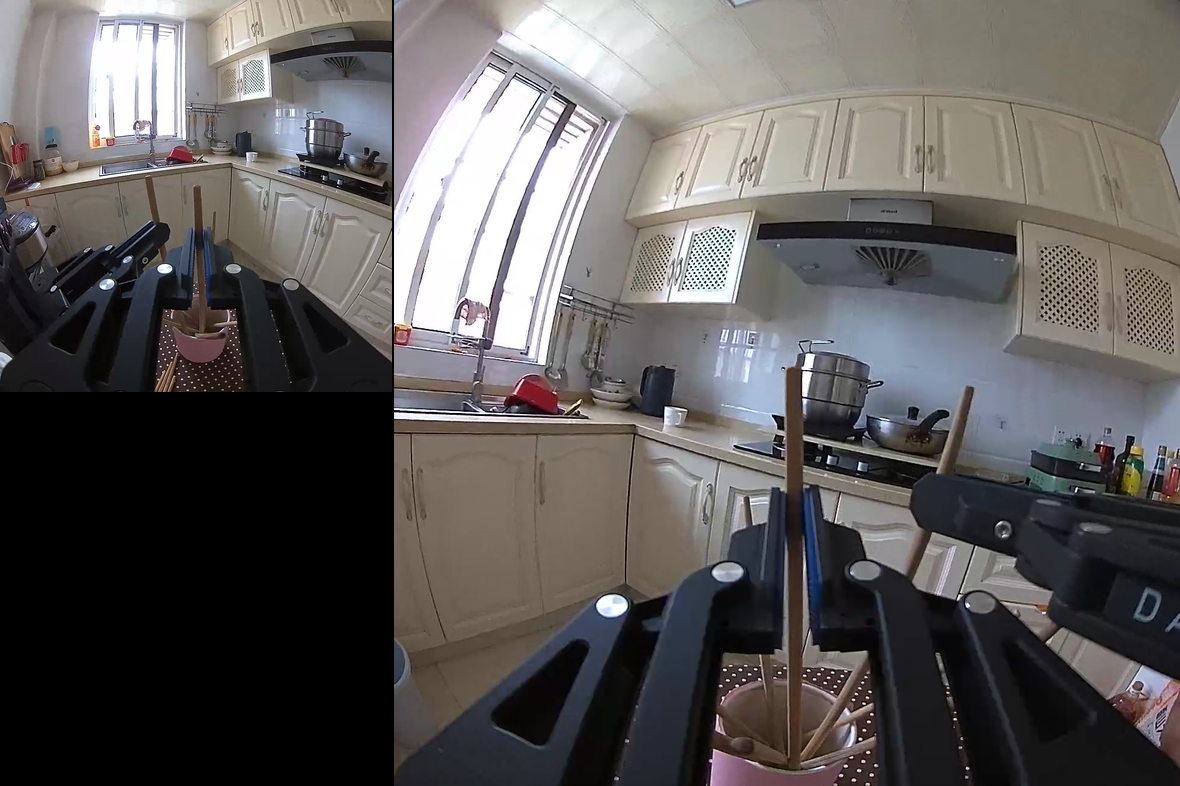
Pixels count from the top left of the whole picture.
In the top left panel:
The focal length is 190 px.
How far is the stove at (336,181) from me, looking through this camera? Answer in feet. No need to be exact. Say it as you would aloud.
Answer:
Three feet.
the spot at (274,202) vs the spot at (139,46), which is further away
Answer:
The spot at (139,46).
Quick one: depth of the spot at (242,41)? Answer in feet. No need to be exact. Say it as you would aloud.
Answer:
Four feet.
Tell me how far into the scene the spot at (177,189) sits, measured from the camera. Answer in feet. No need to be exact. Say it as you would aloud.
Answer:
Four feet.
